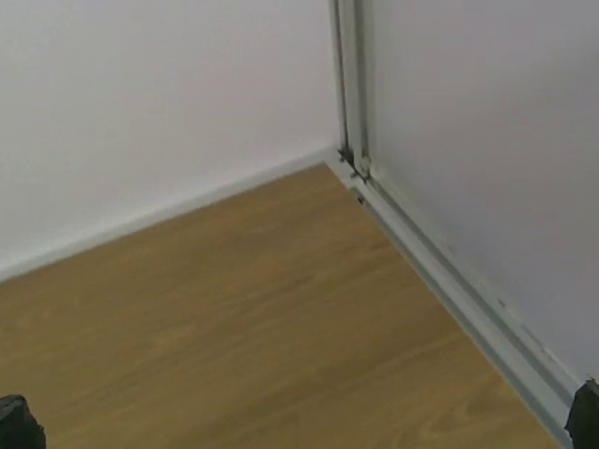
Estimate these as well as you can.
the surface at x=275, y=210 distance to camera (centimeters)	53.9
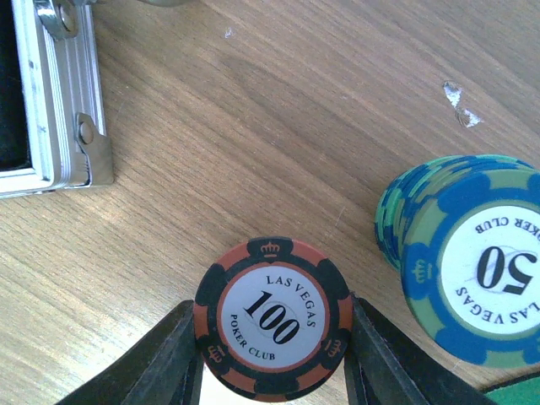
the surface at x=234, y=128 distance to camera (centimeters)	10.7
